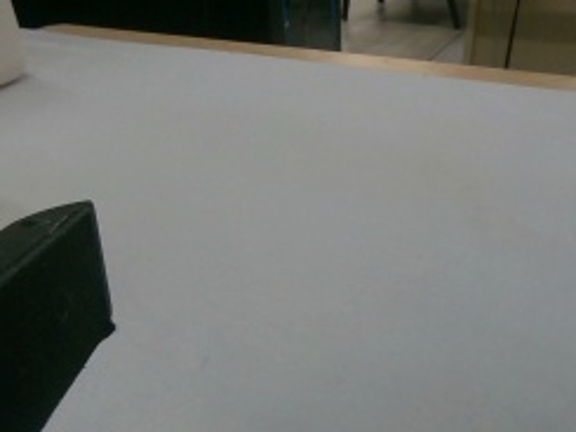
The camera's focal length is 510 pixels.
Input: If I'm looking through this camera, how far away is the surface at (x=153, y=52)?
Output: Approximately 0.567 meters.
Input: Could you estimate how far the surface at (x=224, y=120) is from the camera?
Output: Estimated at 0.387 meters.
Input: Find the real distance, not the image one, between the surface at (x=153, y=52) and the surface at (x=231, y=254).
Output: Approximately 0.394 meters.
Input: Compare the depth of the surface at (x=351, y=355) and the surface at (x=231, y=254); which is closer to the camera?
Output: Pretty sure it's the surface at (x=351, y=355).
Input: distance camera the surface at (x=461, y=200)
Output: Depth: 0.263 meters.
